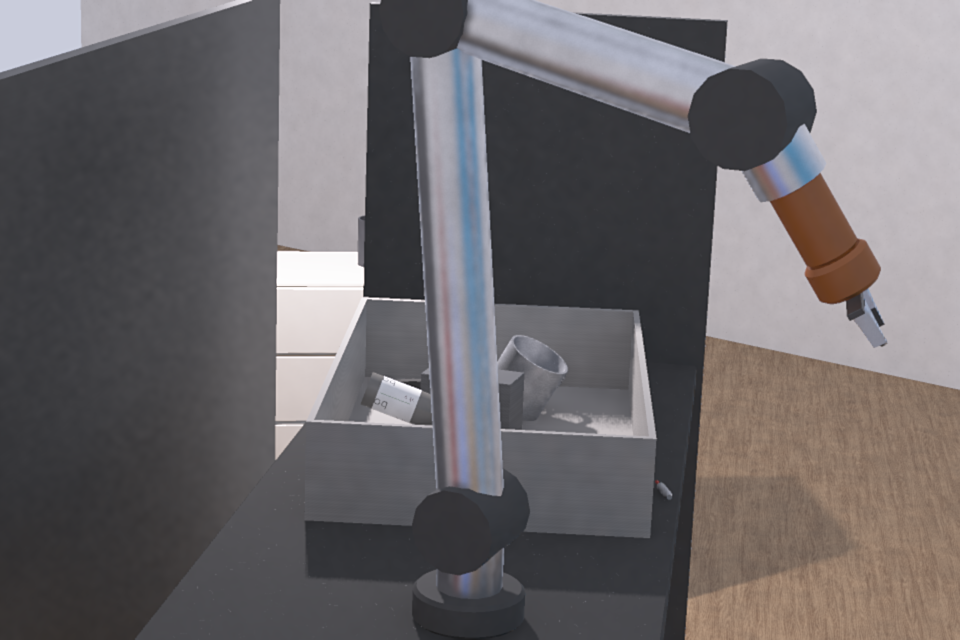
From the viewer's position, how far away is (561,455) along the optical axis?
2.177m

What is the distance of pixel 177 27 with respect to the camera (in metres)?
2.386

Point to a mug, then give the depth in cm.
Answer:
(535, 370), 255.3 cm

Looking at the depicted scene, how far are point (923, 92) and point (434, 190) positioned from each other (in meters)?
3.860

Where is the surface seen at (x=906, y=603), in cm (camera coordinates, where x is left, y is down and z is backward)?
(-88.3, 58.7, -395.0)

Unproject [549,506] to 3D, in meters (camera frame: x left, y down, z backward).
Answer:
(-0.080, 0.214, -2.193)

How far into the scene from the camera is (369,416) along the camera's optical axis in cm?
259.8

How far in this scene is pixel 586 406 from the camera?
2.680m

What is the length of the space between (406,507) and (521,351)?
485 millimetres

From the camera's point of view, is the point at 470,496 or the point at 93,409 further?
the point at 93,409

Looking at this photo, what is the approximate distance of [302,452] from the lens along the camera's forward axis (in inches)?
96.39

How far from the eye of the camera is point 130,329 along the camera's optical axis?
228.6 centimetres

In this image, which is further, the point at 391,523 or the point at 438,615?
the point at 391,523

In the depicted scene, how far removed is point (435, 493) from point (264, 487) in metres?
0.483

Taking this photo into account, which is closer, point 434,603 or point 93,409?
point 434,603

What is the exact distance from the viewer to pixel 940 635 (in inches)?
149.48

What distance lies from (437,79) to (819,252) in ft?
1.314

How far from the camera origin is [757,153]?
1.616 m
